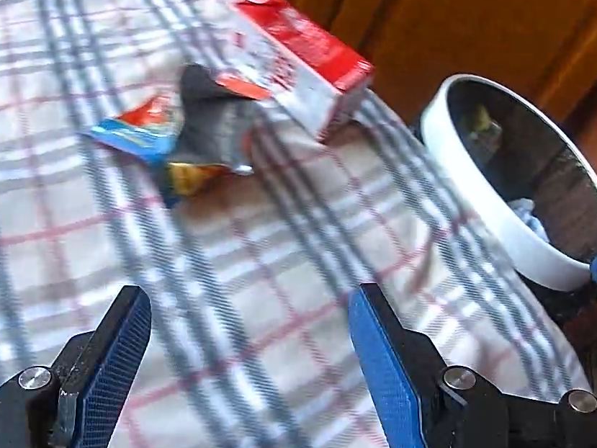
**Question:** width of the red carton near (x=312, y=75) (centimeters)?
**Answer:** 4.7 cm

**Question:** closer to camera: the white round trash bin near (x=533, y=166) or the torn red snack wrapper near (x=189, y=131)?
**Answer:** the torn red snack wrapper

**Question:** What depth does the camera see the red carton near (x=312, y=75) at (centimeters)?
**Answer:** 22.2 cm

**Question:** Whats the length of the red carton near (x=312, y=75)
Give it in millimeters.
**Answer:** 85 mm

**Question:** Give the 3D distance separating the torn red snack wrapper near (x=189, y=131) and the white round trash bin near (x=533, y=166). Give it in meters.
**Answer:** 0.362 m

